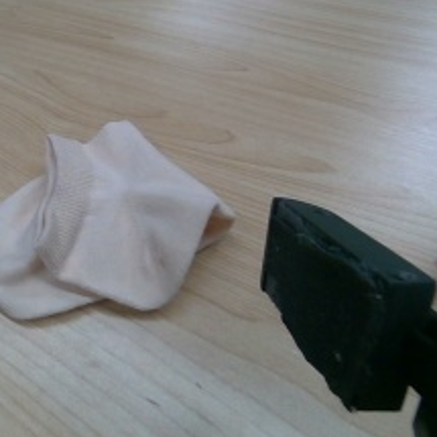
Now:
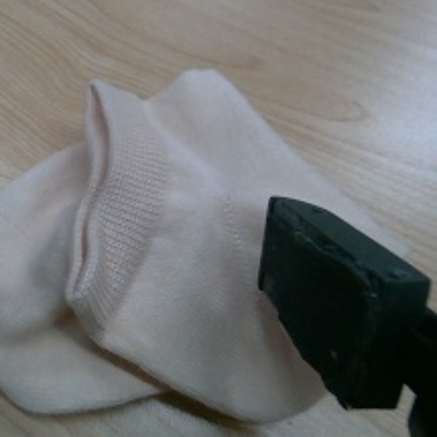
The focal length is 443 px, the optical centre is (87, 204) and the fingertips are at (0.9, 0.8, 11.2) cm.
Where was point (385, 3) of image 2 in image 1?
[252, 65]
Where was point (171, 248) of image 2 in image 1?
[96, 221]
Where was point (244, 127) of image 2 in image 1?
[141, 150]
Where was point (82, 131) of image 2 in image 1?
[45, 165]
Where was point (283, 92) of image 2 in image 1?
[180, 129]
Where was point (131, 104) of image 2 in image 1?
[73, 146]
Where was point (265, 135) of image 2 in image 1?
[153, 154]
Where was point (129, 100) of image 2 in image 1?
[72, 144]
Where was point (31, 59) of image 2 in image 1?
[16, 128]
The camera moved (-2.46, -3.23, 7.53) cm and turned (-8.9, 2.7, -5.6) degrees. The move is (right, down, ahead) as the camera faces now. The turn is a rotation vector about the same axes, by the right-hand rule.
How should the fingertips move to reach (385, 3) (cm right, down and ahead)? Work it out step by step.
Match in image 1: (252, 65)
Lens distortion: small
Without the rotation = (252, 65) rotated by (8.9, -2.7, 5.6) degrees = (254, 5)
Parallax in x = 254 - 385 = -131 px
Pixels from centre = 254 - 87 = 167 px
Depth = (focal length × move right - pixels from centre × move ahead) / parallax = (443 × (-2.46) - 167 × 7.53) / (-131) = (-1089.78 - 1257.51) / (-131) = -2347.29 / (-131) = 17.9 cm
Right of the camera ≈ 12.2 cm
Down from the camera ≈ -8.2 cm
From the fingertips = (right, down, depth) - fingertips = (12.2, -8.2, 17.9) - (0.9, 0.8, 11.2) = (11.3, -9.0, 6.7) cm
Between the fingers? no
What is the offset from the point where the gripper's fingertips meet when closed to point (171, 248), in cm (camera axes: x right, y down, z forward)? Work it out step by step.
Match in image 1: (96, 221)
Lens distortion: small
Without the rotation = (96, 221) rotated by (8.9, -2.7, 5.6) degrees = (77, 152)
Parallax in y = 152 - 248 = -96 px
Pixels from centre = 152 - 204 = -52 px
Depth = (focal length × move down - pixels from centre × move ahead) / parallax = (443 × (-3.23) - (-52) × 7.53) / (-96) = (-1430.89 - (-391.56)) / (-96) = -1039.33 / (-96) = 10.8 cm
Right of the camera = (x - centre x) × depth / focal length = (171 - 87) × 10.8 / 443 = 2.0 cm
Down from the camera = (y - centre y) × depth / focal length = (248 - 204) × 10.8 / 443 = 1.1 cm
From the fingertips = (right, down, depth) - fingertips = (2.0, 1.1, 10.8) - (0.9, 0.8, 11.2) = (1.1, 0.3, -0.4) cm
Between the fingers? yes
